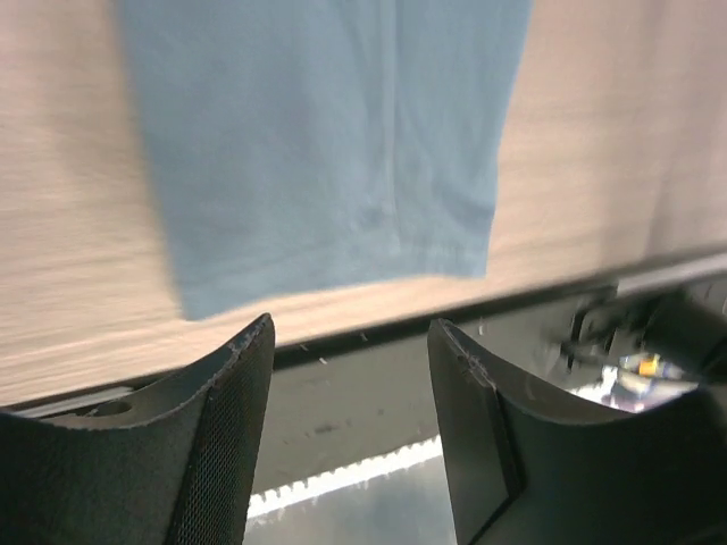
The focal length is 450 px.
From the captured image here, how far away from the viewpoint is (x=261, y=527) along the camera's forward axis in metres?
0.348

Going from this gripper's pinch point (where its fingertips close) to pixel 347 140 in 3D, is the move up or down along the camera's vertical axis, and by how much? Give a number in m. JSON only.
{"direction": "up", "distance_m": 0.091}

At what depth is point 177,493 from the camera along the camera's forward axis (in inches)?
2.69

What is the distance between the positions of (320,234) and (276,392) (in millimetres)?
112

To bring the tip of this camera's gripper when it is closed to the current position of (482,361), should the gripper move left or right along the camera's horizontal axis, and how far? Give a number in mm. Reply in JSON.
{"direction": "right", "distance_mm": 31}

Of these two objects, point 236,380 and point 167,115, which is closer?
point 236,380

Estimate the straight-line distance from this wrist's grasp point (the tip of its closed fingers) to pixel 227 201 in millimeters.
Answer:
122

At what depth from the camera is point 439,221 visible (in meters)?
0.285

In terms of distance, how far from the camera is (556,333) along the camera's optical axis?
1.219ft

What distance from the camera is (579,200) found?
0.320 m

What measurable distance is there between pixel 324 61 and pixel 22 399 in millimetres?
241

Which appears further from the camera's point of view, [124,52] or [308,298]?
[308,298]

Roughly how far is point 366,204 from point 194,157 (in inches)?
3.80

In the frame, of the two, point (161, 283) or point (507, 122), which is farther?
point (507, 122)

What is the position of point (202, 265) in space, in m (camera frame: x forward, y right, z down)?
(0.243, -0.088, -0.005)

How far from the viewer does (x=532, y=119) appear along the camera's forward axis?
10.96 inches

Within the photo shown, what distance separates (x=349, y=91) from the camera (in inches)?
9.10

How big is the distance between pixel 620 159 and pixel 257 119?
10.10 inches

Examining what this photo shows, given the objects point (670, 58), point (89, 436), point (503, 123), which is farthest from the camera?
point (670, 58)

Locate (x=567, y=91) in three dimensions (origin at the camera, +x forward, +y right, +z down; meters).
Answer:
(0.279, 0.128, -0.116)

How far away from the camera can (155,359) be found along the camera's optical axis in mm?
257

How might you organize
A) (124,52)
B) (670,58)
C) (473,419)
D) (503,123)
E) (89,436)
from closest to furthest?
(89,436)
(473,419)
(124,52)
(503,123)
(670,58)

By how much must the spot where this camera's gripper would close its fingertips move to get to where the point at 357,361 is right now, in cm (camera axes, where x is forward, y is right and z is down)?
(16.0, -0.2, 4.2)

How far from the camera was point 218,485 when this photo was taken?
0.089 meters

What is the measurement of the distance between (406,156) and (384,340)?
0.414ft

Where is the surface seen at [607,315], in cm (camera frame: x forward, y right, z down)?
(37.2, 20.4, 3.4)

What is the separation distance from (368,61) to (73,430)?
226 mm
